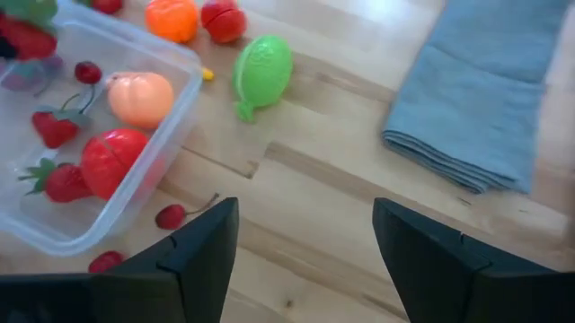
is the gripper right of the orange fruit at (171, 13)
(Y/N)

Y.

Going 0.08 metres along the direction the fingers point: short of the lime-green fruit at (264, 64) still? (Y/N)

Y.

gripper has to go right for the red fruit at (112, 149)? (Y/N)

N.

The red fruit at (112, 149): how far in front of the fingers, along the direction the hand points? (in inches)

4.5 inches in the pointing direction.

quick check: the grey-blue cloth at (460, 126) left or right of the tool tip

The grey-blue cloth at (460, 126)? right.

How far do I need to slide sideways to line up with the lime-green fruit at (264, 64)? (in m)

It's 0.031 metres to the left.

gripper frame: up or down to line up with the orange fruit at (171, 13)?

Move the gripper up.

